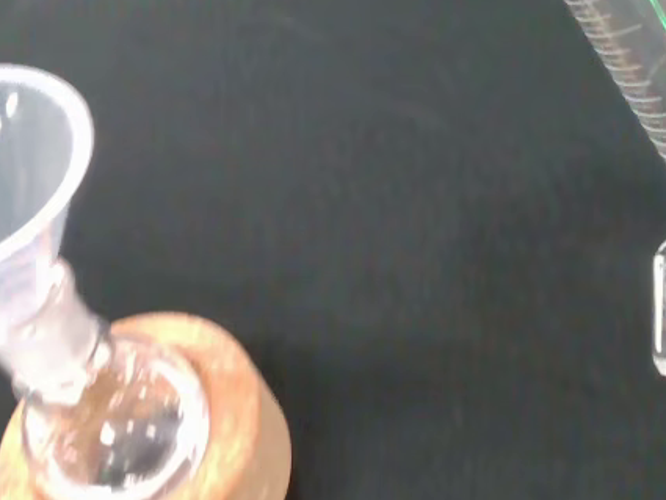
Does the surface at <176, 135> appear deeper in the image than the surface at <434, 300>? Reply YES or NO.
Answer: YES
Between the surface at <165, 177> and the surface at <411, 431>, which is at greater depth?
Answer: surface at <165, 177>
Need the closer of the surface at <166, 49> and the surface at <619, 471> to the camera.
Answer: surface at <619, 471>
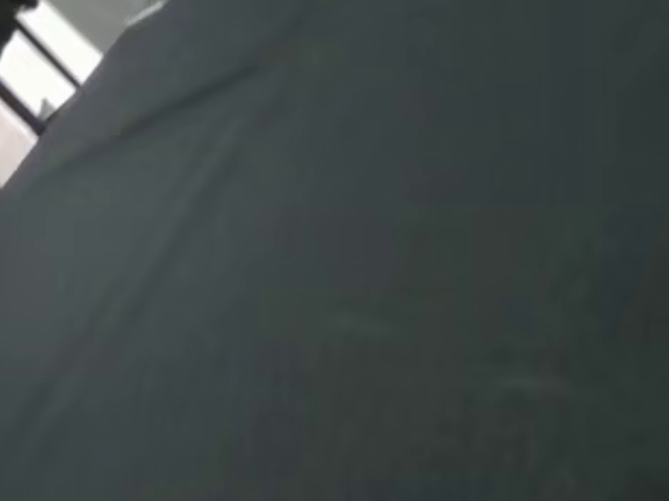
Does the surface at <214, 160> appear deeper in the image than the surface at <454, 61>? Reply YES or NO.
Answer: YES
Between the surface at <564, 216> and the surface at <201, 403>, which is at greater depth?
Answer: surface at <201, 403>
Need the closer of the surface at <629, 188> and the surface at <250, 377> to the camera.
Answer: surface at <629, 188>
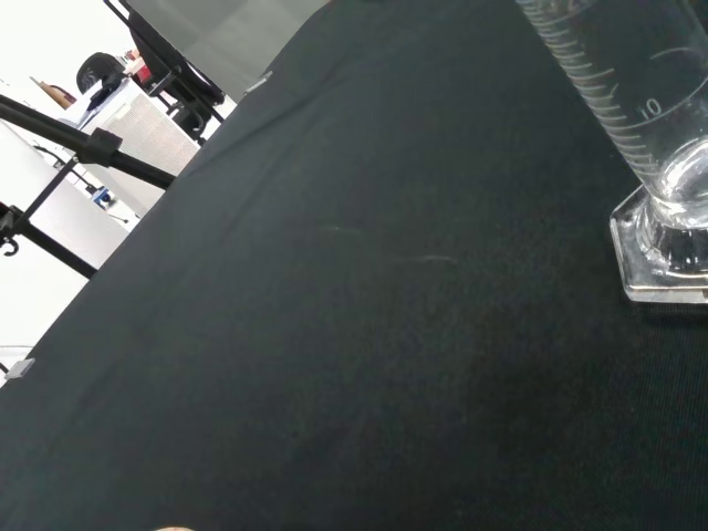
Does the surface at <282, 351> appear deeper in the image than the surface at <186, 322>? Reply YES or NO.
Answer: NO
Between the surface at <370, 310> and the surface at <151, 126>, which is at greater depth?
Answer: surface at <151, 126>
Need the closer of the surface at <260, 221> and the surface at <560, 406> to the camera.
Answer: surface at <560, 406>
